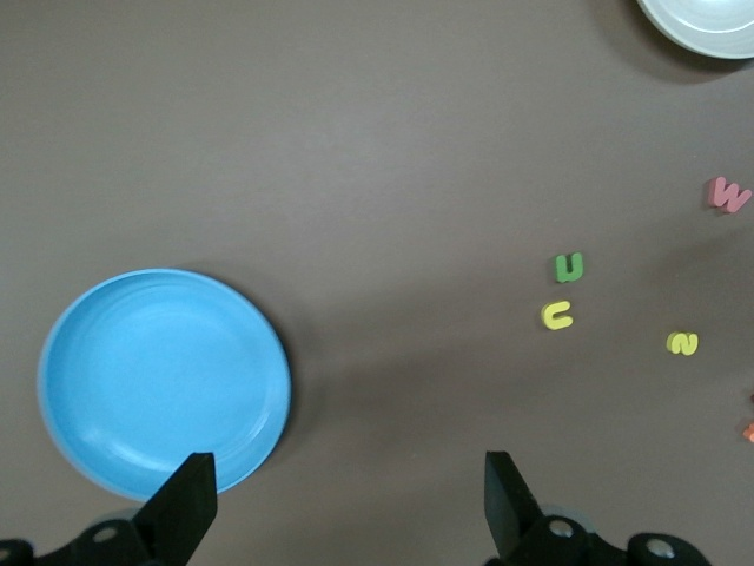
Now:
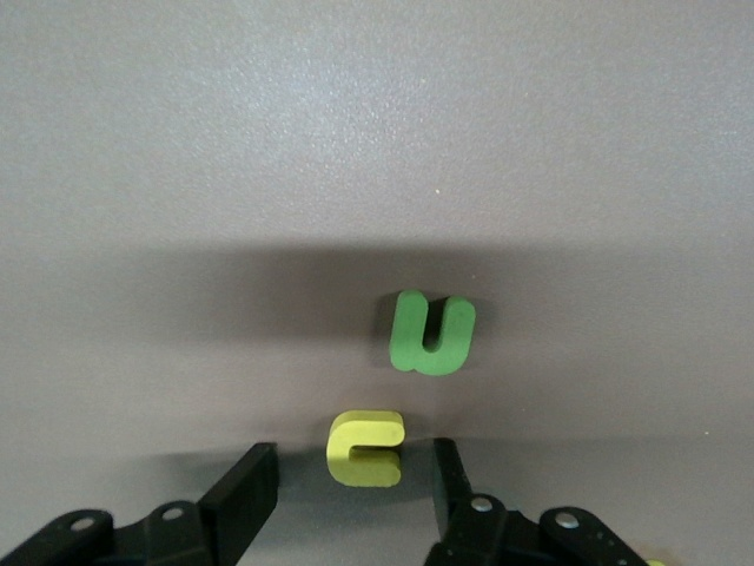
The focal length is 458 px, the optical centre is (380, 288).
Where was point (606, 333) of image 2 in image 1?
[628, 249]
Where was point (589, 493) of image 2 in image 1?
[642, 311]
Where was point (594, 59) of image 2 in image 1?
[595, 162]
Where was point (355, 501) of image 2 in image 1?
[557, 338]
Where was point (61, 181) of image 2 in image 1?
[438, 253]
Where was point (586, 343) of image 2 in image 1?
[622, 255]
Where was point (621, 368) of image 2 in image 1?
[638, 260]
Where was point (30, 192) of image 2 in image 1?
[429, 259]
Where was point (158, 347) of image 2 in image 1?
[478, 299]
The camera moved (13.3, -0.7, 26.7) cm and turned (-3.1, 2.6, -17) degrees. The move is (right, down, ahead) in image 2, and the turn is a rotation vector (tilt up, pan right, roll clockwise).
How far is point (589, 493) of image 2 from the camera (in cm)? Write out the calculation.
Same point in image 1: (642, 311)
Lens distortion: small
With the camera's turn undone = (642, 311) rotated by (3.1, -2.6, 17) degrees = (600, 357)
Disparity in y = 357 − 493 = -136 px
Pixels from centre = 357 − 288 = 69 px
Depth = (focal length × move down − pixels from centre × move ahead) / disparity = (458 × (-0.7) − 69 × 26.7) / (-136) = (-320.6 − 1842.3) / (-136) = -2162.9 / (-136) = 15.9 cm
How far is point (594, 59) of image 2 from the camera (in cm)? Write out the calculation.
Same point in image 1: (595, 162)
Lens distortion: small
With the camera's turn undone = (595, 162) rotated by (3.1, -2.6, 17) degrees = (603, 204)
Disparity in y = 204 − 59 = 145 px
Pixels from centre = 204 − 288 = -84 px
Depth = (focal length × move down − pixels from centre × move ahead) / disparity = (458 × (-0.7) − (-84) × 26.7) / 145 = (-320.6 − (-2242.8)) / 145 = 1922.2 / 145 = 13.3 cm
